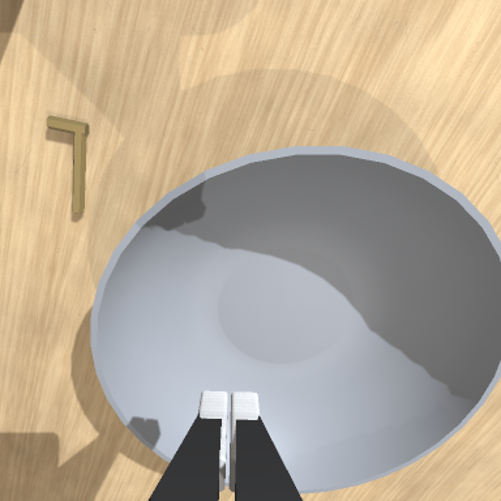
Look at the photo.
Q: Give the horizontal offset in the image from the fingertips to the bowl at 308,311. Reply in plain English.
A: From here, 0.044 meters to the right.
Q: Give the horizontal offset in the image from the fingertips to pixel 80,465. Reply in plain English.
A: From here, 0.114 meters to the left.
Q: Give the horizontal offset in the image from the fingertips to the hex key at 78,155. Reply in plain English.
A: From here, 0.073 meters to the left.
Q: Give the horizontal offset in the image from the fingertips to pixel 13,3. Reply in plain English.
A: From here, 0.092 meters to the left.
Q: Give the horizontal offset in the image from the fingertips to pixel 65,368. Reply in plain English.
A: From here, 0.108 meters to the left.
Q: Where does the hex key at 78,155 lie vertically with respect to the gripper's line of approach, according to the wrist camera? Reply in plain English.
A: 0.080 meters up in the tool frame.
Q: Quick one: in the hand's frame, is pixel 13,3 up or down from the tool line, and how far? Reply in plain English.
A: About 0.142 meters up.
